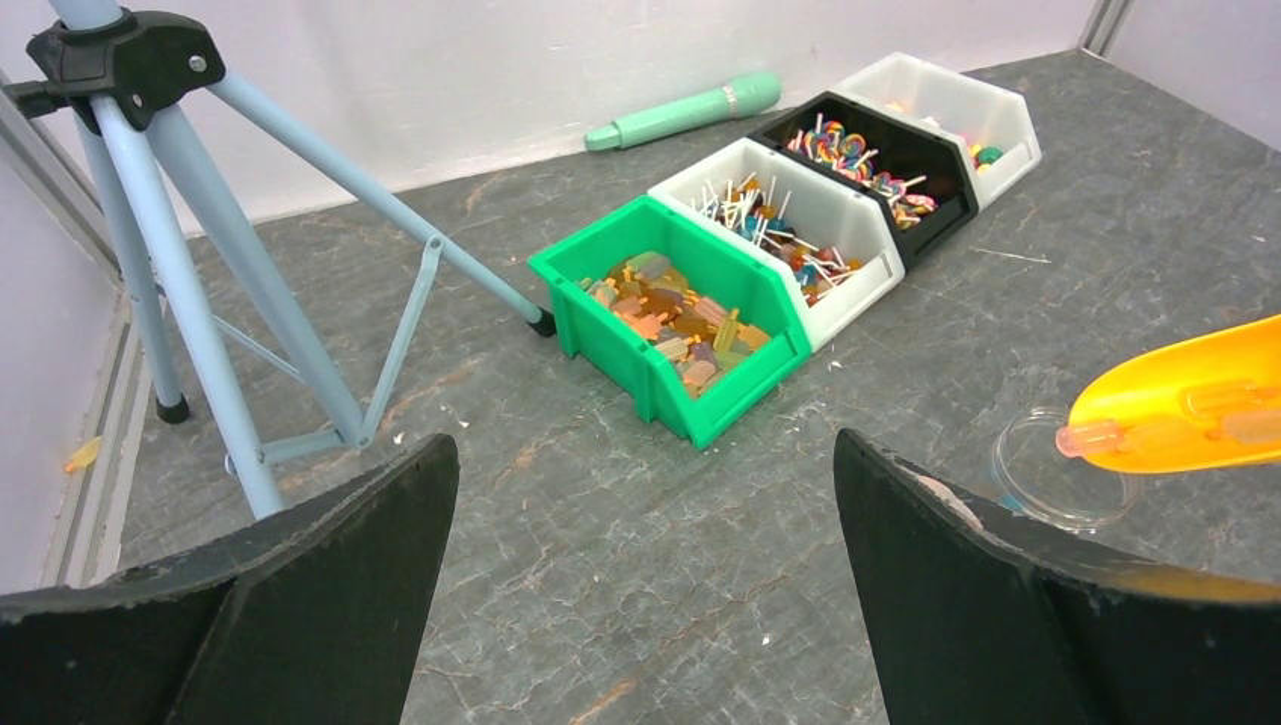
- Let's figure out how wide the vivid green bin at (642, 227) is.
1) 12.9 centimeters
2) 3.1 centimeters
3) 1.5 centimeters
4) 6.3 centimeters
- 1
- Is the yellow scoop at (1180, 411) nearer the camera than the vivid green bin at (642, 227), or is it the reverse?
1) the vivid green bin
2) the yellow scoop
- 2
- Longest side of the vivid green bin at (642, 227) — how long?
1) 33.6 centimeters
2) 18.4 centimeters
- 2
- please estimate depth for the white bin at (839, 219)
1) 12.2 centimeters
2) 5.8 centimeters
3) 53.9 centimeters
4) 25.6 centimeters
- 3
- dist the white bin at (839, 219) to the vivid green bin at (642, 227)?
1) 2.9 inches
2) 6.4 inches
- 2
